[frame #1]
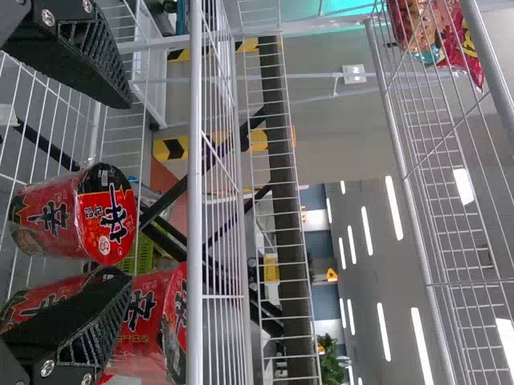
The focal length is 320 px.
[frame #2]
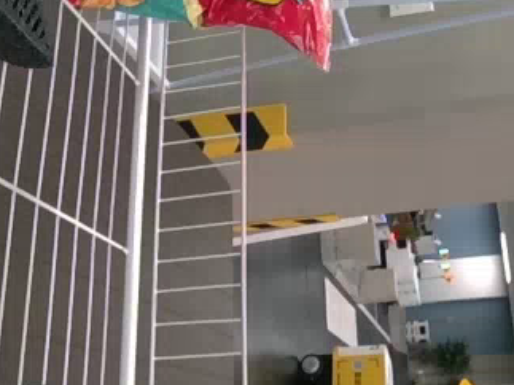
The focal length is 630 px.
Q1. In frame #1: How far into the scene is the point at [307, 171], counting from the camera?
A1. 2.08 metres

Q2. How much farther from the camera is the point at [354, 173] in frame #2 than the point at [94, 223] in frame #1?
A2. 1.55 metres

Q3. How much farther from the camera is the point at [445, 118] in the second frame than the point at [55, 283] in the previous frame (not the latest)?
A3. 1.24 metres

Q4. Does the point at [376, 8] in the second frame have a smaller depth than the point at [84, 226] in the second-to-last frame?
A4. no

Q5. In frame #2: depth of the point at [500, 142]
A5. 1.75 metres

